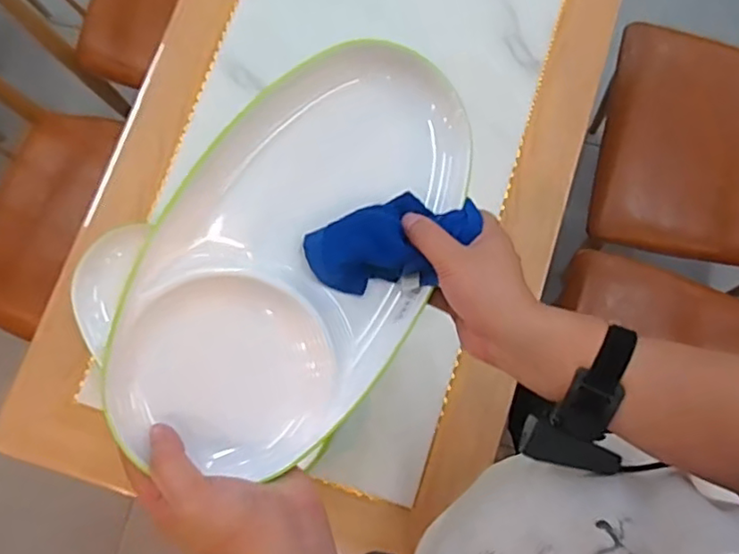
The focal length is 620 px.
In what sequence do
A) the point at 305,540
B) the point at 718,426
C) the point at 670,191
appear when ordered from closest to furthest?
1. the point at 718,426
2. the point at 305,540
3. the point at 670,191

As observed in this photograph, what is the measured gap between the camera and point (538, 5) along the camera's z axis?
887mm

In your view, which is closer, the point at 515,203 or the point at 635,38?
the point at 515,203

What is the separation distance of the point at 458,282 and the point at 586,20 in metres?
0.564

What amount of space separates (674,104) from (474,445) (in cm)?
78.0

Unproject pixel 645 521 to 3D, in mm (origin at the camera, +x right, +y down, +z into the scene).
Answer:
(173, 152, 368)

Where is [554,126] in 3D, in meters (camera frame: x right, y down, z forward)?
(0.259, -0.207, 0.830)

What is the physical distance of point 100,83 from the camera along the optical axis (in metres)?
1.383

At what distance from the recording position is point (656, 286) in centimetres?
106.6

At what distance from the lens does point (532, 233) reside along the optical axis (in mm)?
806

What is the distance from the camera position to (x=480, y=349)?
1.526ft

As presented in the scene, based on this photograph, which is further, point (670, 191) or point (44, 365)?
point (670, 191)

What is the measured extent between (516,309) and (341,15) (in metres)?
0.597

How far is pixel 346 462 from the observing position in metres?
0.760

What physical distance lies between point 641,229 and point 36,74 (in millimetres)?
1602

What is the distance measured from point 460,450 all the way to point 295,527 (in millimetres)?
378

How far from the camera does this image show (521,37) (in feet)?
2.846

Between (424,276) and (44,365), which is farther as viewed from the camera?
(44,365)

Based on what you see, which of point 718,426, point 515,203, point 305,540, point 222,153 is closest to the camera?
point 718,426

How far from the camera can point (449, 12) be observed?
857 mm

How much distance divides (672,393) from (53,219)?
111.6cm

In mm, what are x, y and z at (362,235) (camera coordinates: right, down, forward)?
(-1, -32, 479)

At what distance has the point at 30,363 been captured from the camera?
0.865 metres
